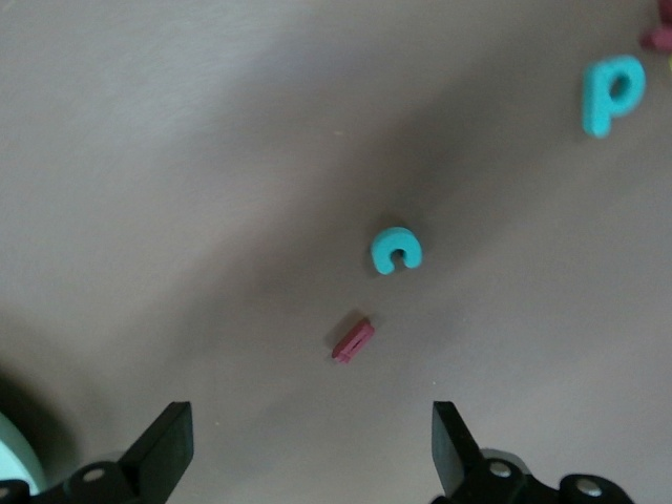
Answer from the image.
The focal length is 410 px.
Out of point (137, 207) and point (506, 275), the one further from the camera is point (506, 275).
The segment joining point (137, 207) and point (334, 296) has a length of 0.11 m.
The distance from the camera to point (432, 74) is 0.18 m.
